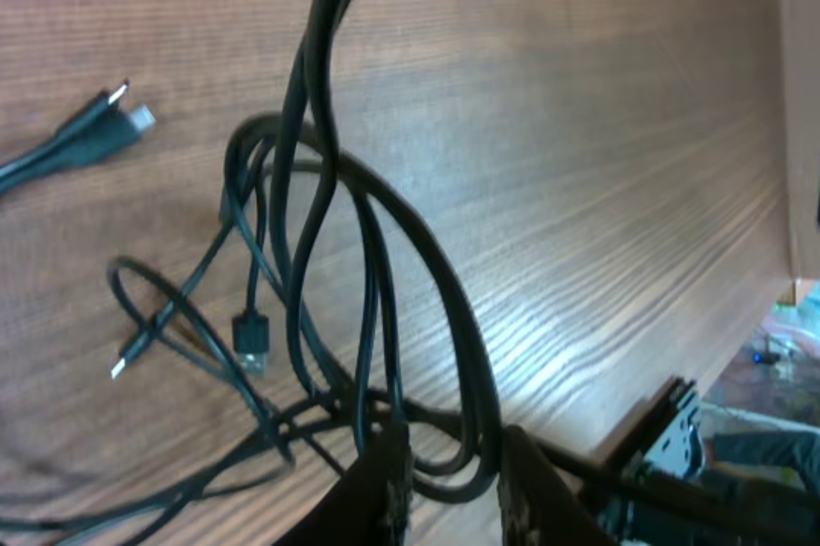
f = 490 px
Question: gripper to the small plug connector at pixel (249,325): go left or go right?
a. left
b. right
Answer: a

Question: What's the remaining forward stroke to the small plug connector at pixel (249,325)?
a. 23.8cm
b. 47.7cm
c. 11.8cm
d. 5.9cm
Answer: c

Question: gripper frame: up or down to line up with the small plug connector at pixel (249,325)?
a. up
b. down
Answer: b

